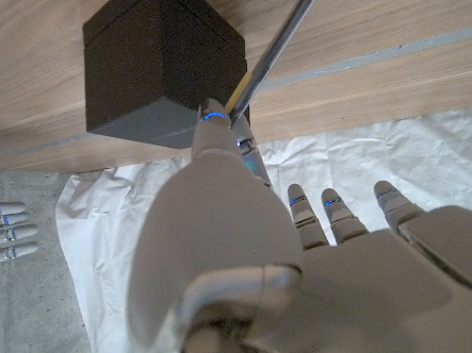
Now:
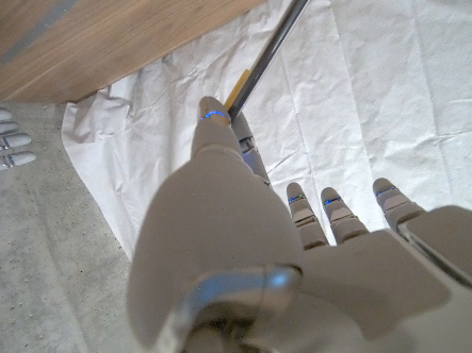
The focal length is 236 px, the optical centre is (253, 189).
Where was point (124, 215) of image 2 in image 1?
[97, 295]
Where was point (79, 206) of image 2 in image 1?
[52, 278]
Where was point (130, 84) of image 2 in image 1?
[137, 168]
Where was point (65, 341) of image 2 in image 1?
out of view
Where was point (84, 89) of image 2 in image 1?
[92, 166]
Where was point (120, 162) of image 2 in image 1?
[108, 239]
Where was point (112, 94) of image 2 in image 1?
[117, 174]
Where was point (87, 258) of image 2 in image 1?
[44, 339]
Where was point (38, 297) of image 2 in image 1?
out of view
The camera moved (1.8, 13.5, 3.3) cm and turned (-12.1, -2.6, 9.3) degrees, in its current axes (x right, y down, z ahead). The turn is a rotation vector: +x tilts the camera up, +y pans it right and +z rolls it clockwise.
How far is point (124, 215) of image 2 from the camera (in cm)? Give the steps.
In image 1: (97, 295)
Lens distortion: small, but non-square pixels can throw off triangulation
Estimated depth: about 80.0 cm
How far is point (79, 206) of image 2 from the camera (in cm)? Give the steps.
In image 1: (52, 278)
Lens distortion: small, but non-square pixels can throw off triangulation
Estimated depth: about 76.9 cm
